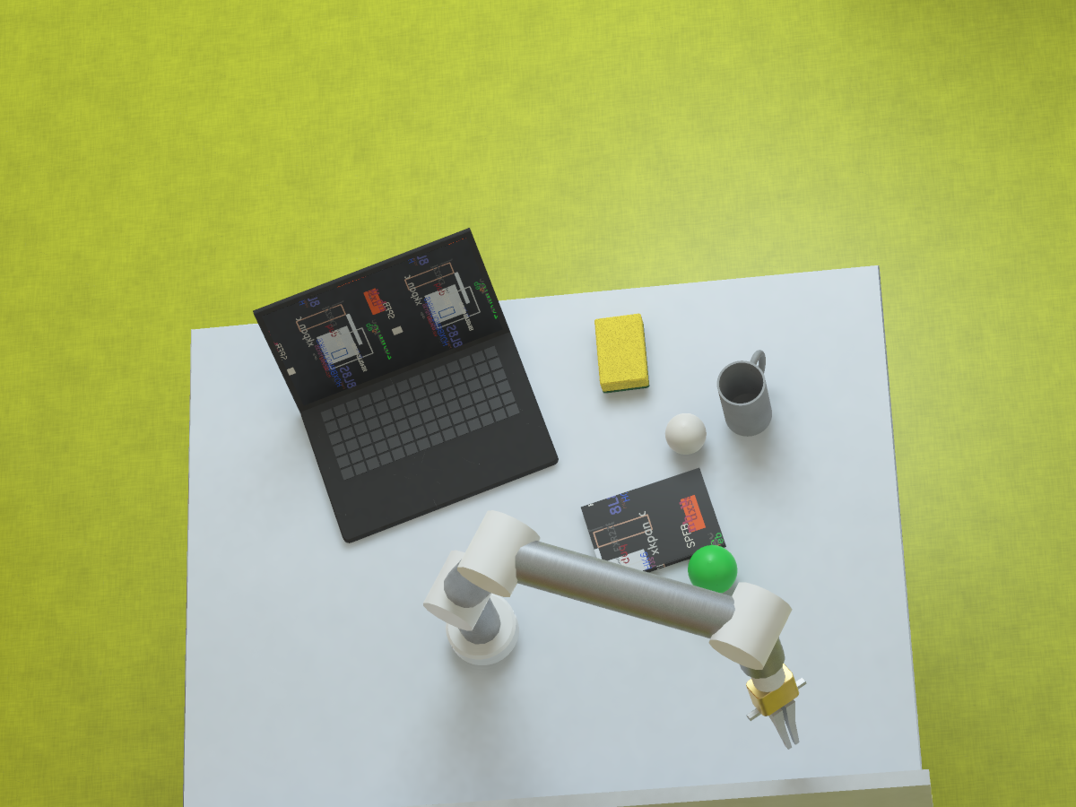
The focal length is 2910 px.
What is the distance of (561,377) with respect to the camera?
4080 millimetres

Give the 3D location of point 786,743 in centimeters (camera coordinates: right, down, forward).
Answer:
(31.3, 42.8, 365.9)

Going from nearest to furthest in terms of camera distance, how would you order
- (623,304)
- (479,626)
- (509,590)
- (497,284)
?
(509,590) → (479,626) → (623,304) → (497,284)

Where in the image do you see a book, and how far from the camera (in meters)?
(655,523), 3.963 meters

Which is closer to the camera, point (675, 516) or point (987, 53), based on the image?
point (675, 516)

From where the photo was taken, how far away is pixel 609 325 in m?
4.064

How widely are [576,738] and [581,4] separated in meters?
1.664

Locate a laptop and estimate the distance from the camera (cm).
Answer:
(408,386), 409.8 cm

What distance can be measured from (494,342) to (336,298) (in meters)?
0.248

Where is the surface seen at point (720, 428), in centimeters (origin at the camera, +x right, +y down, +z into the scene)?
(25.2, 3.4, 401.4)

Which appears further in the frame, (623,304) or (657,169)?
(657,169)

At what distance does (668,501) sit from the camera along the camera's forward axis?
3.972m

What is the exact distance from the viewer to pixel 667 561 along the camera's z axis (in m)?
3.939

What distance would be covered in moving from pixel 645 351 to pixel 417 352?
32.1 cm

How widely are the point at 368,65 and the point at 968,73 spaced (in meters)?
1.045

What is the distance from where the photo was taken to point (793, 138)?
16.141 feet

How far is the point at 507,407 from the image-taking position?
159.90 inches

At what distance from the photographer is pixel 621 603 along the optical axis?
348.1 centimetres

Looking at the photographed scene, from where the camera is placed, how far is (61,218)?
5.080 meters
